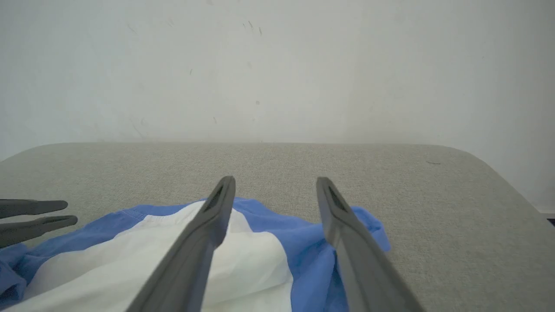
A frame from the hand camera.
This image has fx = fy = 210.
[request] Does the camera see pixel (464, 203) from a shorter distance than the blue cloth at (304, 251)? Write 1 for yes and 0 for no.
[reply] 0
